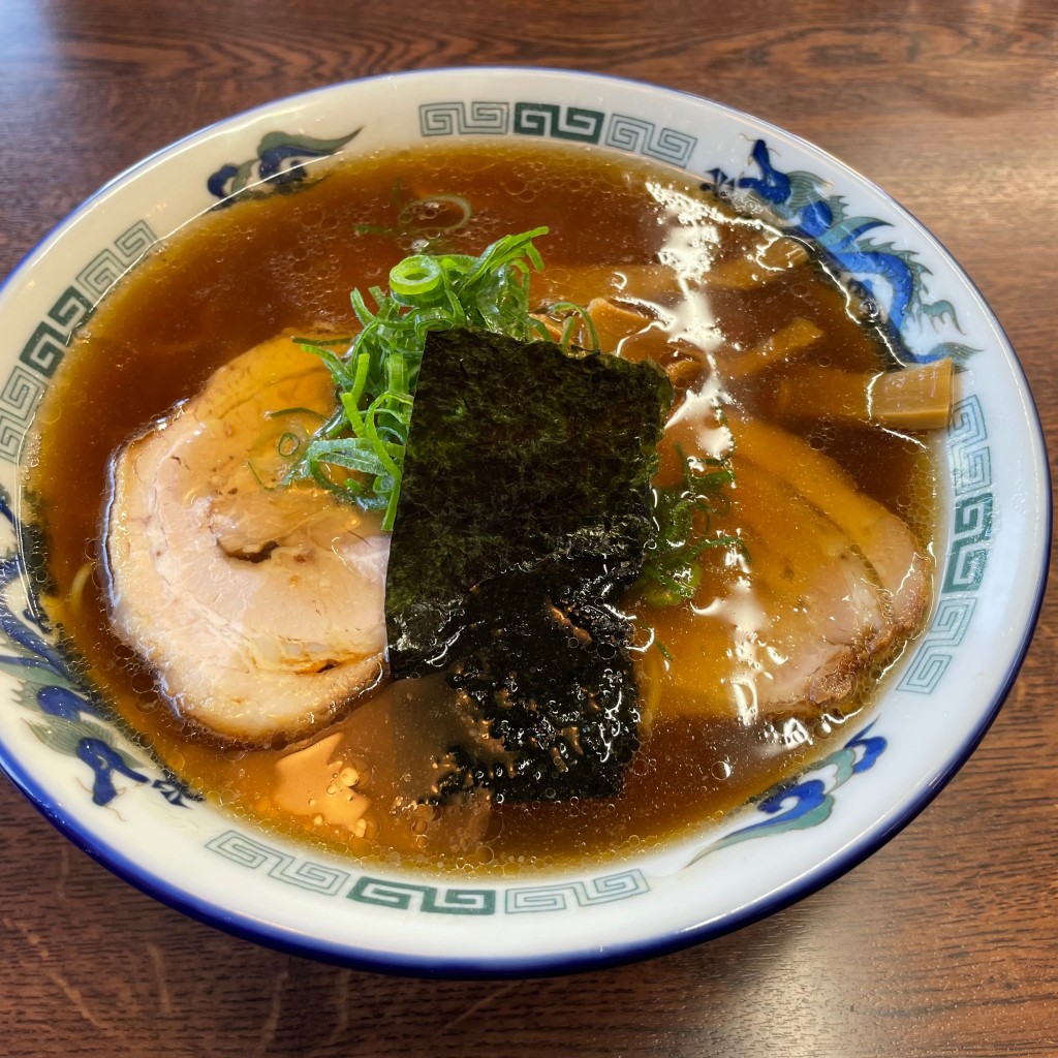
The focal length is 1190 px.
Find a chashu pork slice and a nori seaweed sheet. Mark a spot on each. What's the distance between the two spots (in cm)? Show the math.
Chashu pork slice: at (245, 557), depth ≈ 24.4 cm
Nori seaweed sheet: at (526, 557), depth ≈ 23.2 cm
Gap across the image ≈ 5.8 cm
Depth gap = 24.4 − 23.2 = 1.2 cm
Straight-line distance = √(gap across the image² + depth gap²) = √(5.8² + 1.2²) = 5.9 cm
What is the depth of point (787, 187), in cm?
28.4
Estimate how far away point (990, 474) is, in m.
0.24
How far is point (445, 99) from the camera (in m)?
0.30
